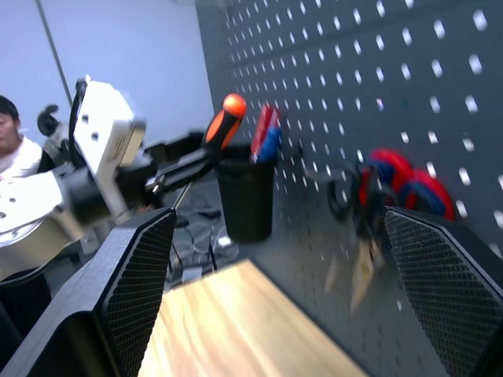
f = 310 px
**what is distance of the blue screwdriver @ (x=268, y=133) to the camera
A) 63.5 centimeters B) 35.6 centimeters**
B

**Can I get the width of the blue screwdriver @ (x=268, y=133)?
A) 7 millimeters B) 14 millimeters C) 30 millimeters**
C

